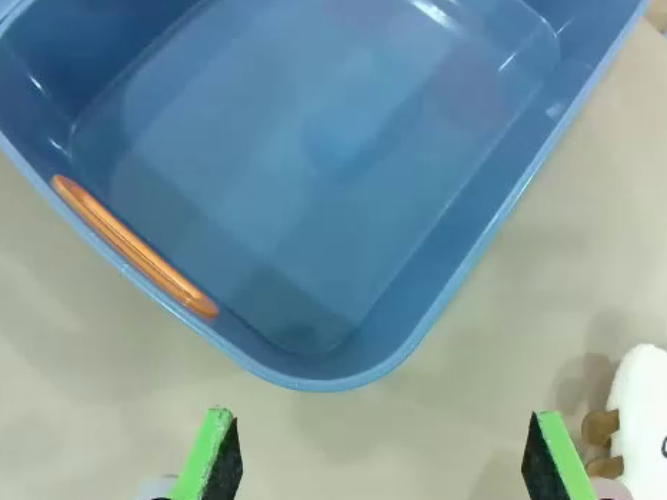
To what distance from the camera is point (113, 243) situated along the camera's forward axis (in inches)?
6.39

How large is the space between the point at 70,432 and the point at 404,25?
284mm

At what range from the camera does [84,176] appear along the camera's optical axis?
0.800 feet

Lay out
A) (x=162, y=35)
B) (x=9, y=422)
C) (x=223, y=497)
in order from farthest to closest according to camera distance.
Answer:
(x=162, y=35) → (x=9, y=422) → (x=223, y=497)

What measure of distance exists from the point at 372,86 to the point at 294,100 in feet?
0.137

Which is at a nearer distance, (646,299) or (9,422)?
(9,422)

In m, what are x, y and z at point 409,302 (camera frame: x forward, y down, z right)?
(0.193, 0.020, 0.028)

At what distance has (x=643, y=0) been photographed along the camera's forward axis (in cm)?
19.7

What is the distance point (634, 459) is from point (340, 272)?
185mm

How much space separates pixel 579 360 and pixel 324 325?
0.469 ft

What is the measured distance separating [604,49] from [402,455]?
0.698 ft

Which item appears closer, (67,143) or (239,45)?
(67,143)

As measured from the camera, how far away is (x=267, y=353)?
189 millimetres

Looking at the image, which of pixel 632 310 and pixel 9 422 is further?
pixel 632 310

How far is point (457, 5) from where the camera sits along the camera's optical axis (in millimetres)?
283

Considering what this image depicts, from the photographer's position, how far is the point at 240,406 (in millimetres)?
240

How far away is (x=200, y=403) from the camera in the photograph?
0.783 ft

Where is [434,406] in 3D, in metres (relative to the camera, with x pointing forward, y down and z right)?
(0.249, 0.078, 0.050)

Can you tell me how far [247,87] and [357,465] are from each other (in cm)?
19.9

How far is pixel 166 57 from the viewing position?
0.258m

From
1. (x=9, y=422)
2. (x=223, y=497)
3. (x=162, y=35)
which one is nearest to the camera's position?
(x=223, y=497)

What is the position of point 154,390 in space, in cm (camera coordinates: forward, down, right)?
(23.8, 6.7, -8.8)

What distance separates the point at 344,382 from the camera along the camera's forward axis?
0.502 ft
